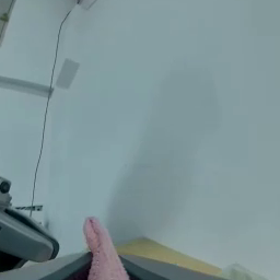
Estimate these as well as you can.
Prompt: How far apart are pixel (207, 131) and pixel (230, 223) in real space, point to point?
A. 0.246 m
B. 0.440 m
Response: A

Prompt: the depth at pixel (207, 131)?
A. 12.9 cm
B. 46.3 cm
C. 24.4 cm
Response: B

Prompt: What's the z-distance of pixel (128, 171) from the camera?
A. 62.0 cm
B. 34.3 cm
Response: A

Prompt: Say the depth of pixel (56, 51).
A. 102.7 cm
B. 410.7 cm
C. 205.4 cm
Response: A

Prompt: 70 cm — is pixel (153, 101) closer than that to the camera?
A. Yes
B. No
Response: A

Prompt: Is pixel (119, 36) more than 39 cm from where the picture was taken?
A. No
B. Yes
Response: B

